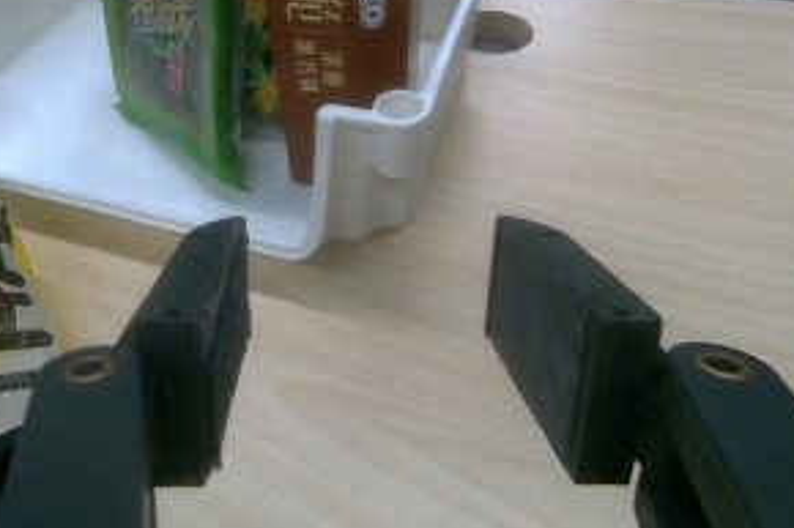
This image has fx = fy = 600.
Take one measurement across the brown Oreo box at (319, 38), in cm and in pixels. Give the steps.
Actual size ≈ 5.1 cm
Endpoints: (272, 38), (406, 38)
Size in pixels = 406 - 272 = 134 px
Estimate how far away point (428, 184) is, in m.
0.28
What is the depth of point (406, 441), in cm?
20.4
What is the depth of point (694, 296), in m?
0.23
